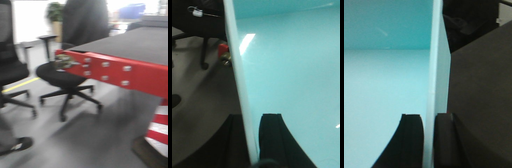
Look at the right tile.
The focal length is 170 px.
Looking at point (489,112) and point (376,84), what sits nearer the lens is point (376,84).
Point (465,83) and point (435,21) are 48.7 centimetres apart.
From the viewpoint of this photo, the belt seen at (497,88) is 55.6 centimetres away.
